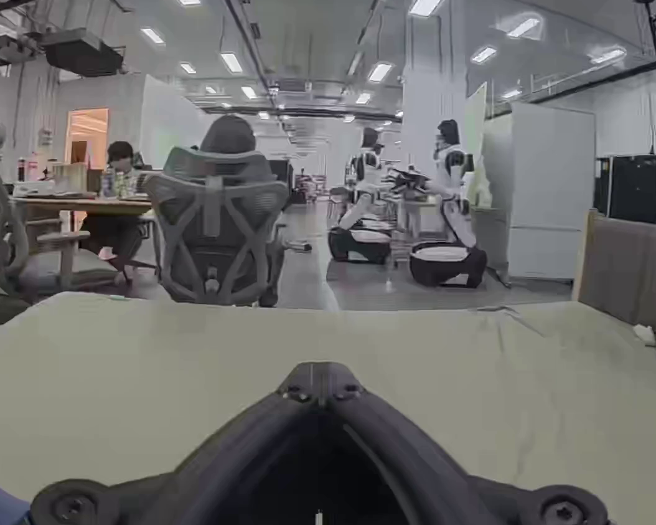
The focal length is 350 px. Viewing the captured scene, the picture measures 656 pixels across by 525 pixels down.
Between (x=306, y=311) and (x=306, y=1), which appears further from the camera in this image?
(x=306, y=1)

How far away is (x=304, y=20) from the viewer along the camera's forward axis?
652.0 cm

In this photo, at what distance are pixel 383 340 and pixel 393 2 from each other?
705.7 cm

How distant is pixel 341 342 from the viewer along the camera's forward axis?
3.048ft

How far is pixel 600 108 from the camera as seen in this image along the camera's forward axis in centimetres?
568.5

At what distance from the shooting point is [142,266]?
271.2 cm

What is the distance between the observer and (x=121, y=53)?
5.366m

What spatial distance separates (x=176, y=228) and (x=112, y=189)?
122.4cm

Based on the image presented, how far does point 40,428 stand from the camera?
1.424ft

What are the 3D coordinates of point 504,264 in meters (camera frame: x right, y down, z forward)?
(1.717, 0.055, 3.201)

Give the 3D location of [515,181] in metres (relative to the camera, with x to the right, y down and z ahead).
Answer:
(1.753, -0.711, 2.958)

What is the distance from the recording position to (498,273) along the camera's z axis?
333.3 centimetres

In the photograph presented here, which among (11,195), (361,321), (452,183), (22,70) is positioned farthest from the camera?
(22,70)

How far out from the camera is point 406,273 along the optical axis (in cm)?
354.0

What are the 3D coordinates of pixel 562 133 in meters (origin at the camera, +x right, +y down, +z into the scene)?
(2.287, -1.166, 2.781)

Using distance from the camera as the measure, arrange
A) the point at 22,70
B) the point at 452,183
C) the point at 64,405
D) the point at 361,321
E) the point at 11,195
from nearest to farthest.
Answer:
the point at 64,405 → the point at 361,321 → the point at 11,195 → the point at 452,183 → the point at 22,70

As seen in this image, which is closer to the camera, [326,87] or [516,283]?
[516,283]

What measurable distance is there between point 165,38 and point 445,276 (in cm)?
772.9

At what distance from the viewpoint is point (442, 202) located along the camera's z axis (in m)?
3.107

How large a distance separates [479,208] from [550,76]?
6.079m

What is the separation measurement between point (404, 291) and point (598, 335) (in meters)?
2.046

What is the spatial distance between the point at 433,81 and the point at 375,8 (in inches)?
66.75

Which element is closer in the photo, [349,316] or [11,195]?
[349,316]
